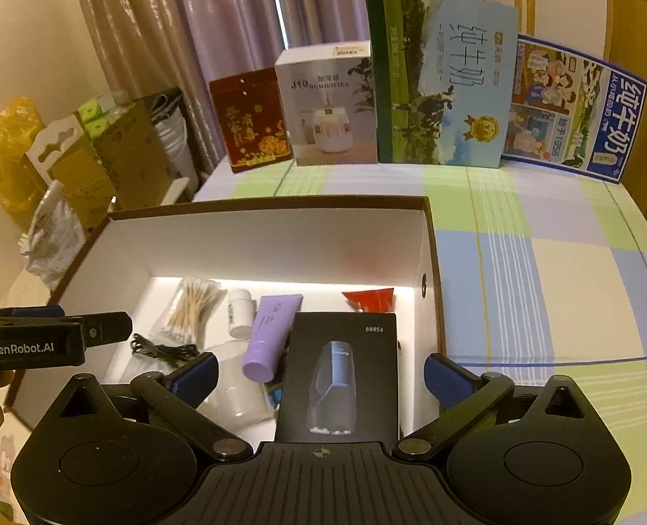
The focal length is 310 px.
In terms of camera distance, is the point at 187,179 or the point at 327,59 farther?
the point at 187,179

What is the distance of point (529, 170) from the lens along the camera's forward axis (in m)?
0.439

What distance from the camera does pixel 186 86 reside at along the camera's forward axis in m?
1.216

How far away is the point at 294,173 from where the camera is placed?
19.56 inches

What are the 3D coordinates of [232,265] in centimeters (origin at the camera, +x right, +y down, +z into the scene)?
(-10.0, 0.2, 33.7)

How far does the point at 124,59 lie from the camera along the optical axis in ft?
3.825

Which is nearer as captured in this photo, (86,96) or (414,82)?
(414,82)

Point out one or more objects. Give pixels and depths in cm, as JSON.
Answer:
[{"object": "purple tube", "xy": [271, 335], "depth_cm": 26.6}, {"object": "black box", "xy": [339, 375], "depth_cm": 20.4}, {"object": "storage box", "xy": [428, 240], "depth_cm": 22.1}]

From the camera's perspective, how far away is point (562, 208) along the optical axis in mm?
371

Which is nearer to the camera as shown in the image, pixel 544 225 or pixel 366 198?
pixel 366 198

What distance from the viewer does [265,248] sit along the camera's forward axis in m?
0.307

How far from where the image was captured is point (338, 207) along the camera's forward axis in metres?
0.256

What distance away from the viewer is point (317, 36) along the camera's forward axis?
105.1 centimetres

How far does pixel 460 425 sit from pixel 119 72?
1.935 m

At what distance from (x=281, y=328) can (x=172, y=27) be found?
57.43 inches

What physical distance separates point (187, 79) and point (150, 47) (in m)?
0.323

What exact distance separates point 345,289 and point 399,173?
22.9 centimetres

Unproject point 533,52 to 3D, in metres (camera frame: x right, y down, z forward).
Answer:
(0.308, -0.317, 0.310)
